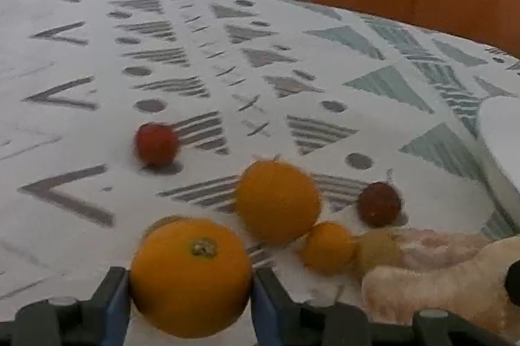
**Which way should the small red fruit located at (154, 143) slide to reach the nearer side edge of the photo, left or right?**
Left.

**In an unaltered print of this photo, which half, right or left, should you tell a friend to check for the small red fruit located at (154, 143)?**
Left.

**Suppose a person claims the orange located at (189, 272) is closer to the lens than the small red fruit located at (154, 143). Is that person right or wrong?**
Right.

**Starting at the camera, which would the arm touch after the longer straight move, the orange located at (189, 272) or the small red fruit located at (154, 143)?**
The small red fruit.

